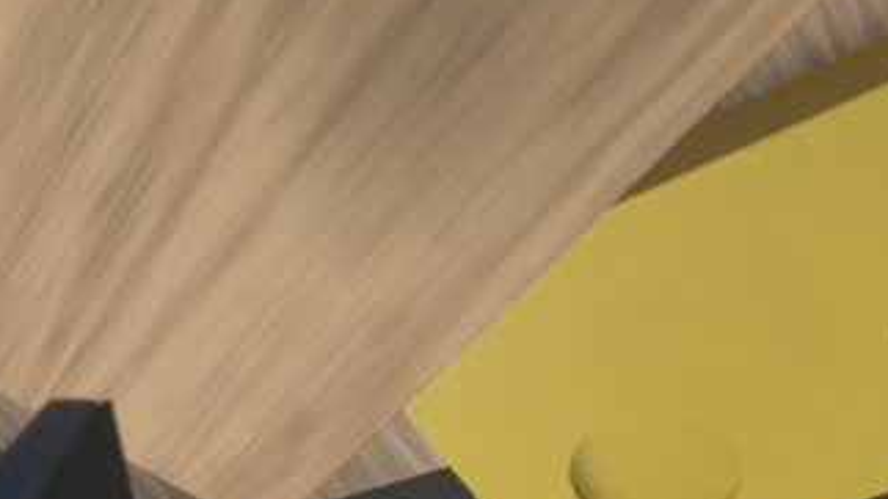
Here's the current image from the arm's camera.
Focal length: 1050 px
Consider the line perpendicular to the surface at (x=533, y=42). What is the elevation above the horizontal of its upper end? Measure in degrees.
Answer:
90°
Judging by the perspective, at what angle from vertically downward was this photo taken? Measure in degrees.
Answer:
35°
